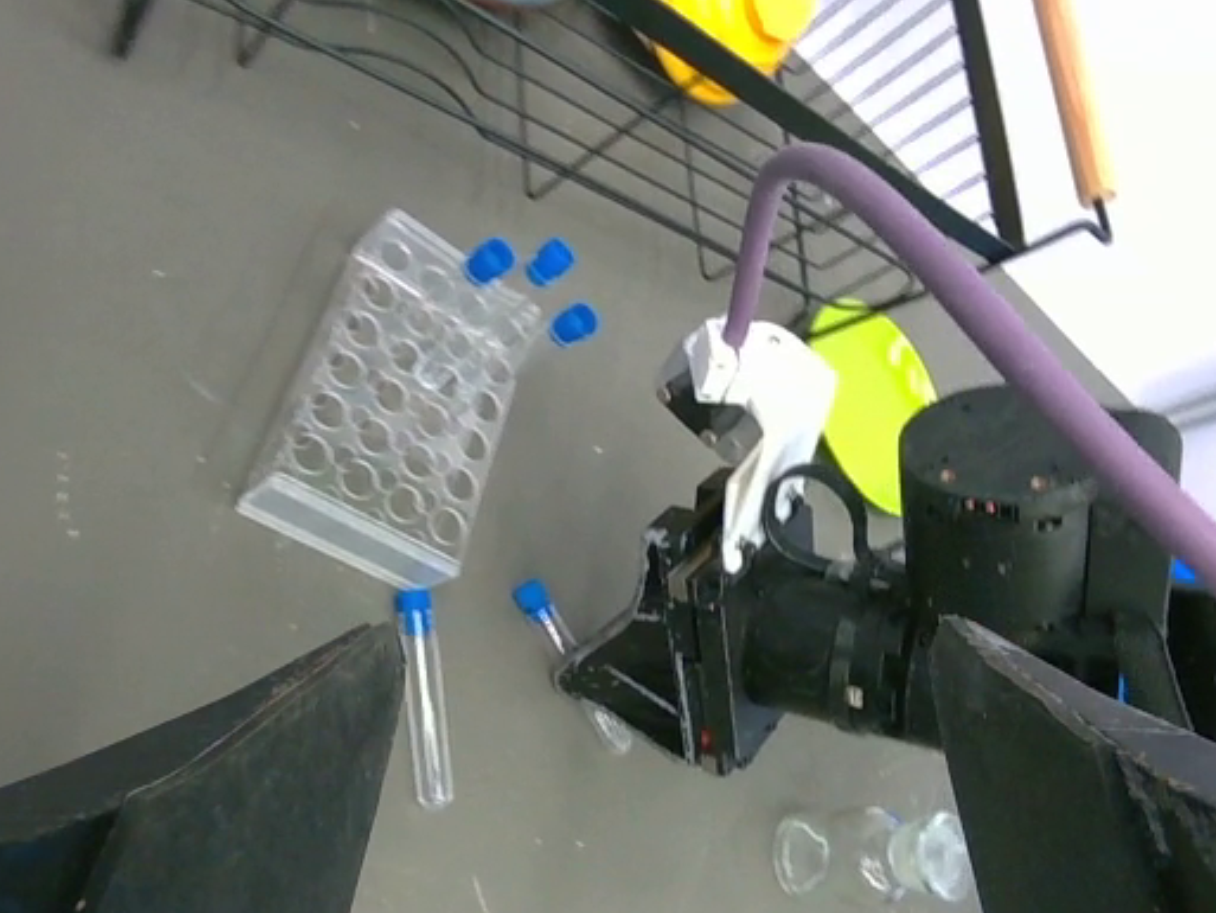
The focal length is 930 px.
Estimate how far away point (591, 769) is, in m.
0.407
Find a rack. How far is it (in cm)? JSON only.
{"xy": [558, 84], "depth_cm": 50.3}
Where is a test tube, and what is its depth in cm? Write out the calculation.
Position in the image: (416, 605)
Opposite edges: (412, 592), (436, 809)
Size in pixels = sqrt((436 - 412)^2 + (809 - 592)^2) = 218 px
True size ≈ 8.3 cm
Distance from the camera = focal length * true size / size in pixels = 930 * 8.3 / 218 = 35.4 cm
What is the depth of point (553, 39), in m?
0.504
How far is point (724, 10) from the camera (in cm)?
50.2
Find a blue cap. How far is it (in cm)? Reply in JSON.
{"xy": [546, 266], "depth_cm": 34.9}
